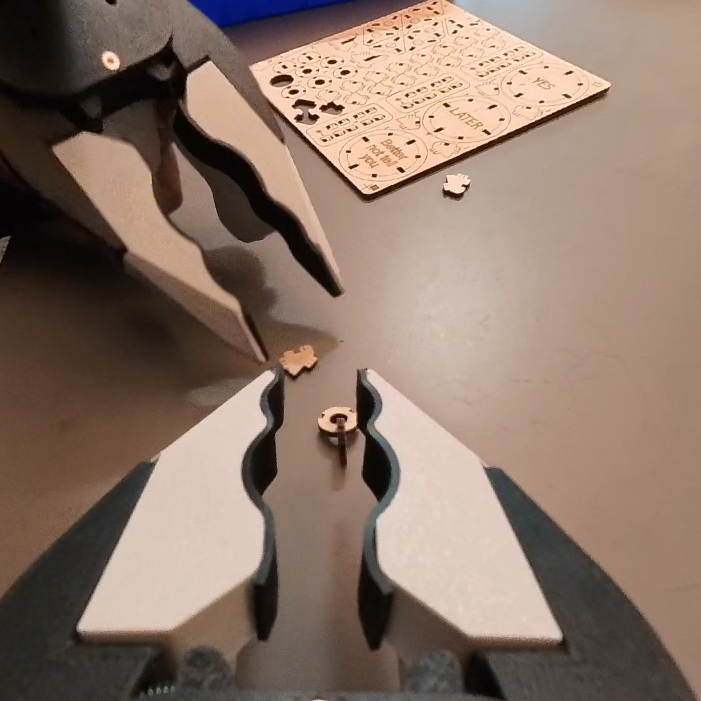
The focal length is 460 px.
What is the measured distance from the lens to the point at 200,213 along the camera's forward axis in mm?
285

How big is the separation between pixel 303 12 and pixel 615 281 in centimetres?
37.3

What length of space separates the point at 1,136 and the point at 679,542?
26.5cm

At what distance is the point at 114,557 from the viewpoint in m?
0.07

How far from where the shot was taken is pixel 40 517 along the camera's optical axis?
17.2cm

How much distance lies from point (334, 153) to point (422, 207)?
0.241 feet

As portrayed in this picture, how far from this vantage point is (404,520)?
0.257 ft

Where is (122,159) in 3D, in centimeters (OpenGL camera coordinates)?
(-8.3, 6.7, -17.2)

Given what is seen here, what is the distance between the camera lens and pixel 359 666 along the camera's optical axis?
5.38 inches

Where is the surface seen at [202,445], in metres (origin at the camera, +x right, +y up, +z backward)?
(-0.032, -0.021, -0.095)

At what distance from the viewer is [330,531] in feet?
0.54

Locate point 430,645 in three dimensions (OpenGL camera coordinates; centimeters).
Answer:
(1.2, -4.4, -6.4)

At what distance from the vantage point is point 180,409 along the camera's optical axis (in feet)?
0.66

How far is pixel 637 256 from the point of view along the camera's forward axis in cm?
24.1

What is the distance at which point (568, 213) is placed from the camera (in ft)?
0.86
